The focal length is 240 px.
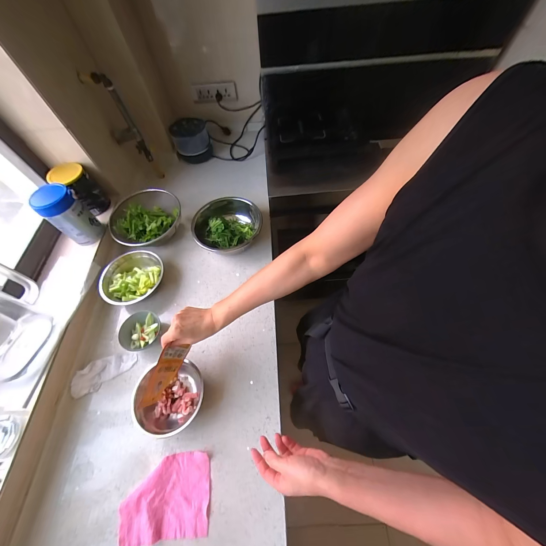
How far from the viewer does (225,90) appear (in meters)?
1.182

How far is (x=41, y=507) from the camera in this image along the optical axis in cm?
53.0

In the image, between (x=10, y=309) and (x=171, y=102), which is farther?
(x=171, y=102)

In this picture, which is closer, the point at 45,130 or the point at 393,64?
the point at 45,130

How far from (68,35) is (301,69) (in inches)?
32.50

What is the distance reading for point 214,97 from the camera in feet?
3.955

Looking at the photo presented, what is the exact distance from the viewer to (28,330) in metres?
0.644

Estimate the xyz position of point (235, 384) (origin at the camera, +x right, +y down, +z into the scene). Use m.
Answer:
(-0.098, 0.292, 0.627)

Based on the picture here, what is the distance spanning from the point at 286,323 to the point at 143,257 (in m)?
0.935

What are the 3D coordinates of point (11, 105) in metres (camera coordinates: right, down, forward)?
(-0.701, -0.448, 0.641)

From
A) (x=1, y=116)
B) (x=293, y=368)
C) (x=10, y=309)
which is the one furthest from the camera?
(x=293, y=368)

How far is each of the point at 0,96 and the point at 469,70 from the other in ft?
5.316

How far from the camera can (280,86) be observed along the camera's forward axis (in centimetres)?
104.3

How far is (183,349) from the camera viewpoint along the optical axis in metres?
0.567

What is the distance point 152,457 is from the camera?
55.4 centimetres

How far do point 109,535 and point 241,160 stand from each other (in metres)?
1.269

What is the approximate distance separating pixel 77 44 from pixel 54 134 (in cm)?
38.4

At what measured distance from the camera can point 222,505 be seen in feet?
1.632

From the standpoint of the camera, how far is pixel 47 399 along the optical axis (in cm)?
61.1

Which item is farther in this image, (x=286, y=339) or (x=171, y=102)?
(x=286, y=339)

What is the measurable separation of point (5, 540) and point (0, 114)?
1017mm

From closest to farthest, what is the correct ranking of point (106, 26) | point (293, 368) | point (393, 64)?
point (106, 26), point (393, 64), point (293, 368)

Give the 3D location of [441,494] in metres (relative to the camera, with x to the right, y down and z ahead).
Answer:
(0.214, 0.282, 0.305)
